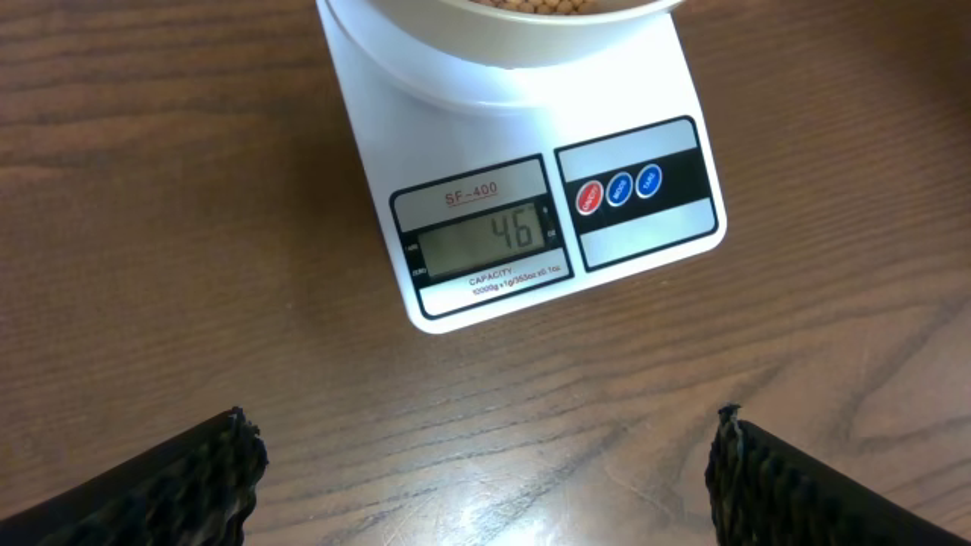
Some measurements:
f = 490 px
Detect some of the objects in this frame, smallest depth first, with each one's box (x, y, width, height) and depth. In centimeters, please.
1. white bowl: [358, 0, 325, 68]; 14.0 cm
2. white digital kitchen scale: [319, 0, 408, 334]; 20.7 cm

